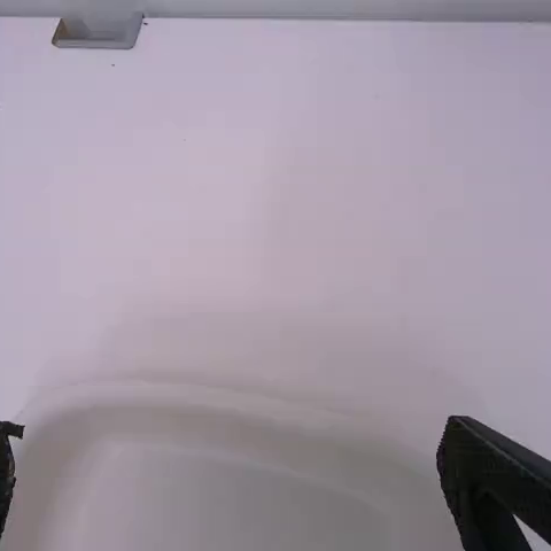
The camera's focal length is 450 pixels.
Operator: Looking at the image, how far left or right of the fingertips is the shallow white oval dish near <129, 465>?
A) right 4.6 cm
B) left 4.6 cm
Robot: B) left 4.6 cm
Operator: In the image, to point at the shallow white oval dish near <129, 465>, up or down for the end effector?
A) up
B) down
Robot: B) down
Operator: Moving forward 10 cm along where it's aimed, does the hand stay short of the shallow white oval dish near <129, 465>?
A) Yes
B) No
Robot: B) No
